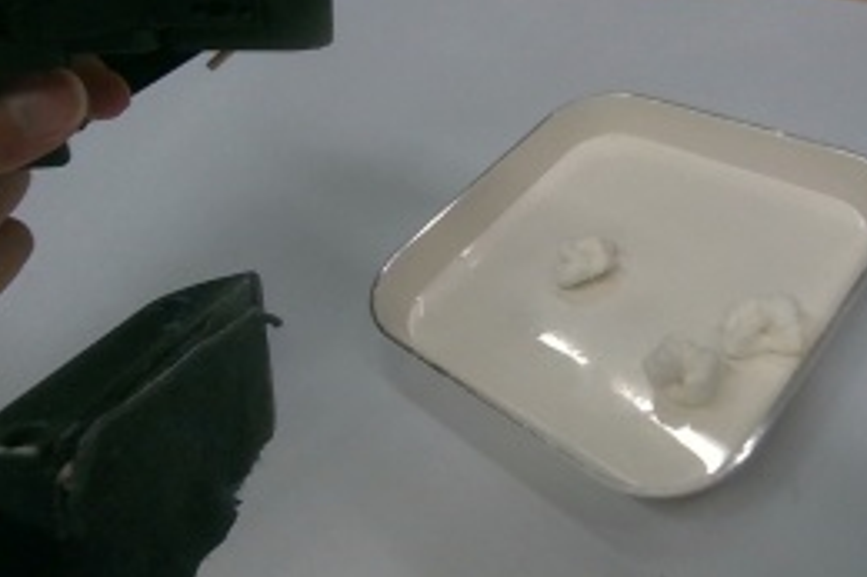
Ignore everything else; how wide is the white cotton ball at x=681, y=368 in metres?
0.023 m

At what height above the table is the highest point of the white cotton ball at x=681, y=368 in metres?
0.015 m

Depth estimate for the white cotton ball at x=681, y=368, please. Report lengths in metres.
0.220 m

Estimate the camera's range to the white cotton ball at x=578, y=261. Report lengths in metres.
0.268 m

